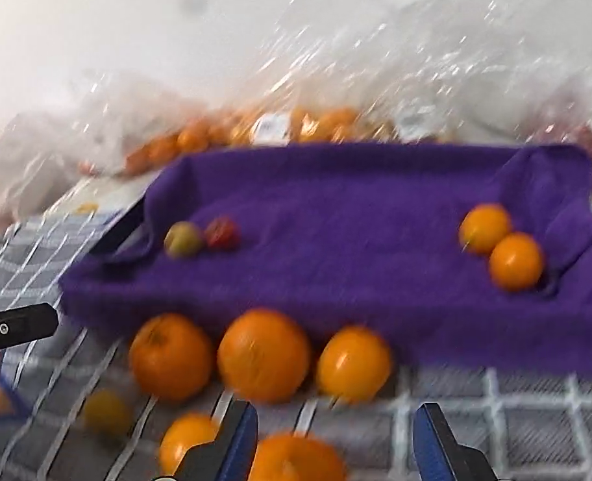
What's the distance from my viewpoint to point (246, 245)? It's about 11 in away.
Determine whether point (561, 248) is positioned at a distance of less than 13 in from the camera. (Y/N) Y
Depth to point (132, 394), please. Its depth is about 8 in.
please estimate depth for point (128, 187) I'd estimate 18 in.
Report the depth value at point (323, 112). That's 17 in.
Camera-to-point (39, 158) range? The camera is 22 in from point (39, 158).
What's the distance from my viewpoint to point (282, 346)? 7 in from the camera.
